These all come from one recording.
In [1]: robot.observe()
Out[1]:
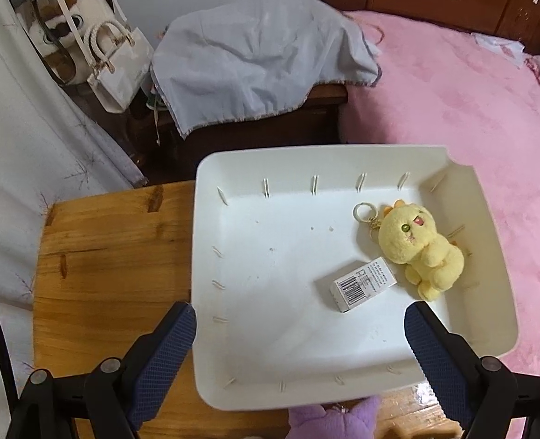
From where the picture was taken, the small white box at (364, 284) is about 27.3cm away.
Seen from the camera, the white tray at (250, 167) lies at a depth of 30.7cm.
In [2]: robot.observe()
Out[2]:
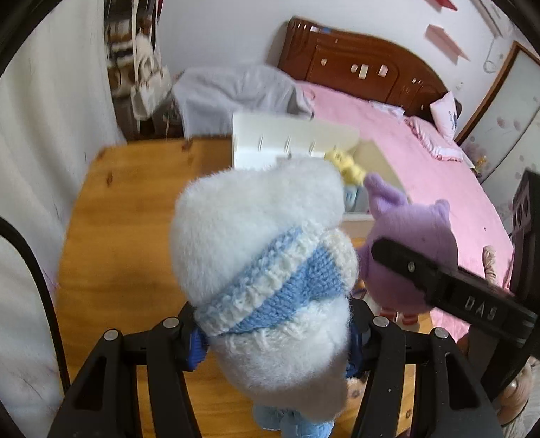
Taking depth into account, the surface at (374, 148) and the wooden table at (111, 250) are 53.6cm apart.
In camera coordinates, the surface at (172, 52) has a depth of 75.8cm.
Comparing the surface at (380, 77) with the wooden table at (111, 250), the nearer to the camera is the wooden table at (111, 250).
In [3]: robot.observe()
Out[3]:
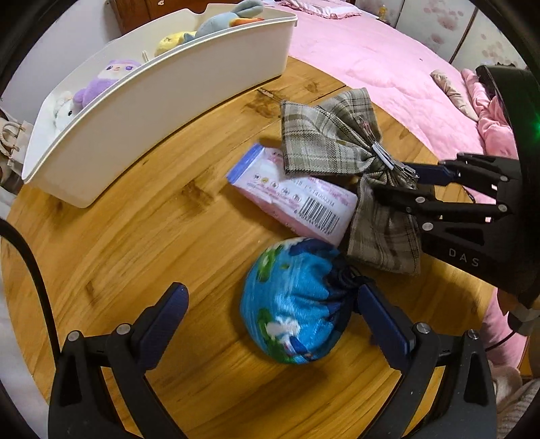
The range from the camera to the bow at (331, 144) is 13.2cm.
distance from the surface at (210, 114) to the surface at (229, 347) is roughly 21.0cm
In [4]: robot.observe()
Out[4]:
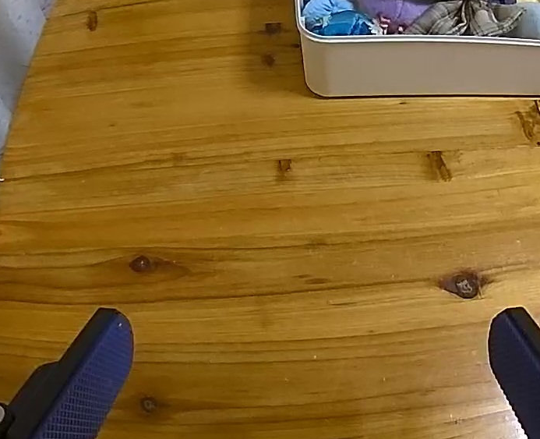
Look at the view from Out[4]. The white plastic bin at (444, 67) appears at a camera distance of 38.6cm.
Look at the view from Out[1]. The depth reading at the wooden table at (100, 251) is 34.2cm.
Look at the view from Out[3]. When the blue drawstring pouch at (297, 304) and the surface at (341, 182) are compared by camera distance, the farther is the surface at (341, 182).
